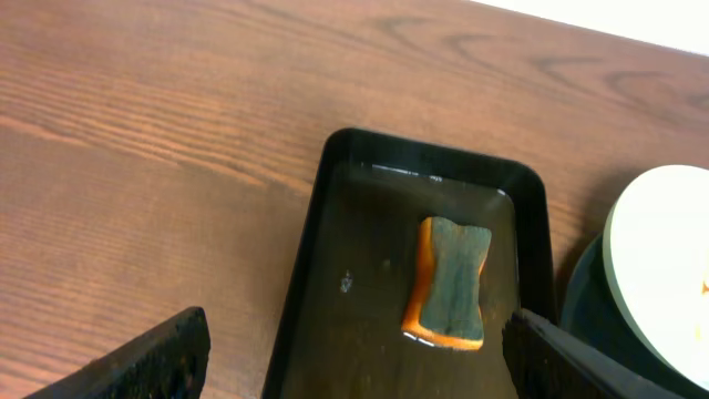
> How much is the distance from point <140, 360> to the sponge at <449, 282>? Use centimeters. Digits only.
22.2
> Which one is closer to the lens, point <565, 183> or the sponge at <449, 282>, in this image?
sponge at <449, 282>
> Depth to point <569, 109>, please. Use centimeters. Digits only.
40.6
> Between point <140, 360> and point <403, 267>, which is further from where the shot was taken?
point <403, 267>
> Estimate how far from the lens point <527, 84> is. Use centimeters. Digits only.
41.6
